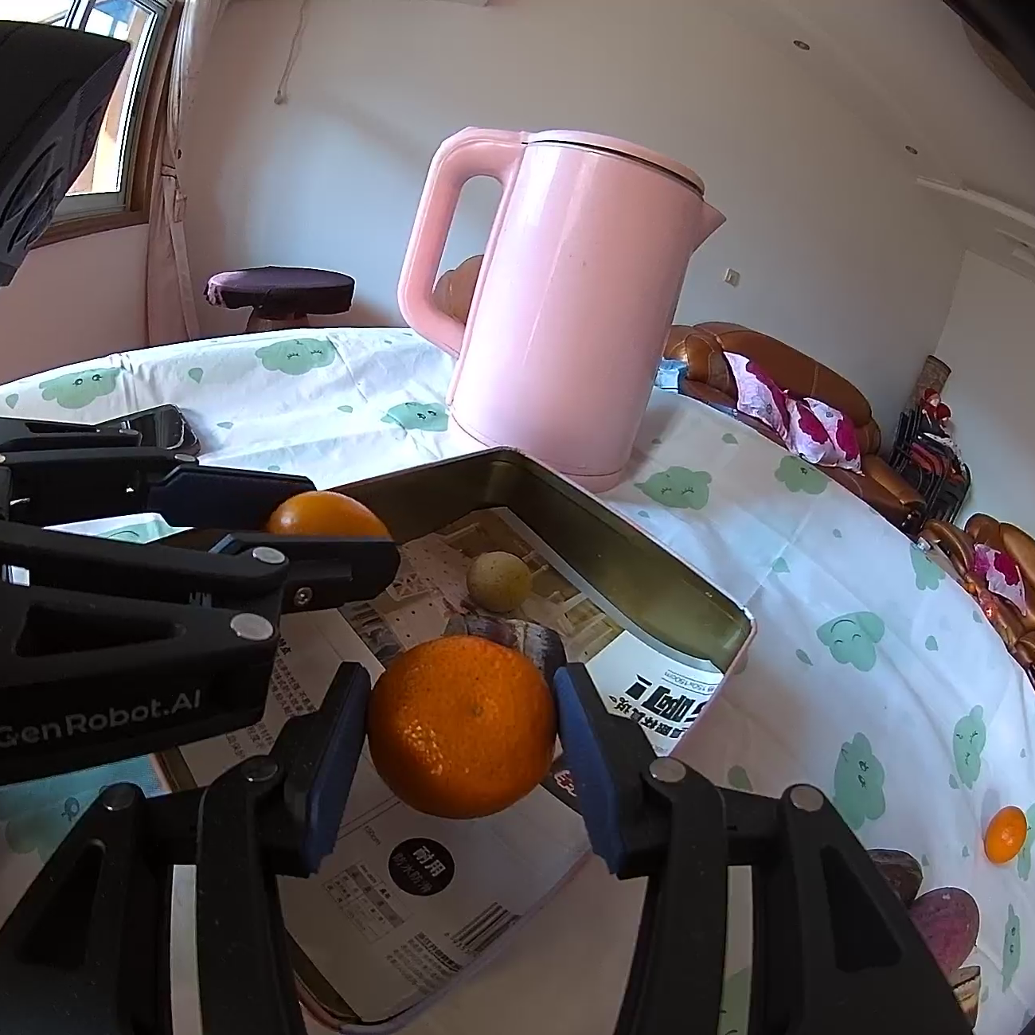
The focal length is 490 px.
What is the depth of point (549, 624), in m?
0.212
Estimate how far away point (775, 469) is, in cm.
32.5
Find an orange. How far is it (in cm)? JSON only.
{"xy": [459, 709], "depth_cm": 10.2}
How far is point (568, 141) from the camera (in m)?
0.202
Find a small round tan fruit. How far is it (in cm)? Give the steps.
Pixel: (499, 579)
Edges: (466, 582), (531, 582)
Apparent span = 531 − 466 = 65 px
Real span ≈ 2.7 cm
Depth = focal length × real span ÷ apparent span = 490 × 2.7 ÷ 65 = 20.4 cm
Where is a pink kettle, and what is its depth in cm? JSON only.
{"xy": [601, 224], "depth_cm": 22.5}
